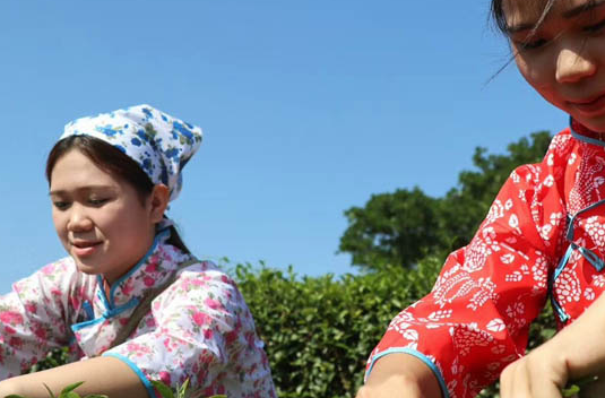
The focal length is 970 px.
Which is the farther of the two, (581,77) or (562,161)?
(562,161)

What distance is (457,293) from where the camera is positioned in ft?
6.69

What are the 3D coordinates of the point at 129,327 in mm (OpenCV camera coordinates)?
(-630, 471, 3699)

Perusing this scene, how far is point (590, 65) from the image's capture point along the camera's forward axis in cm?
187

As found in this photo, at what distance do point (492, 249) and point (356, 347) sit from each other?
4.37 meters

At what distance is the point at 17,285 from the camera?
404 cm

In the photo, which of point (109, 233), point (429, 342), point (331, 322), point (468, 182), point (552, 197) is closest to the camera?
point (429, 342)

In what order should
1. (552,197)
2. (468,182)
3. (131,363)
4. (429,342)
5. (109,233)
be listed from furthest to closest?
(468,182) → (109,233) → (131,363) → (552,197) → (429,342)

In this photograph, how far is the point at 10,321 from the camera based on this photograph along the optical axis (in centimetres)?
390

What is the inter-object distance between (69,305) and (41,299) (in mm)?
125

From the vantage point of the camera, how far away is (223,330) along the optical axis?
3.31 metres

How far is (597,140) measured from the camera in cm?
210

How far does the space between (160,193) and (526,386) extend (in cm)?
291

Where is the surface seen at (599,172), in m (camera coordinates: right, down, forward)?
(0.66, -0.06, 2.12)

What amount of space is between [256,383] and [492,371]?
1.75 meters

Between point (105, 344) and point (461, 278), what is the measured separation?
2087mm

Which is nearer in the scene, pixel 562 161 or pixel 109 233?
pixel 562 161

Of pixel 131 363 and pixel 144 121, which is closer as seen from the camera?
pixel 131 363

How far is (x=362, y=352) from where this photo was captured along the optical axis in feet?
20.9

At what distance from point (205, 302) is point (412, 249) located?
5302 cm

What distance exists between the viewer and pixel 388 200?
57052 mm

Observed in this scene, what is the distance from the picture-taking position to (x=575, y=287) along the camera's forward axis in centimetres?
213

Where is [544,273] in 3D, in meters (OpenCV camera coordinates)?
(0.55, 0.17, 2.17)
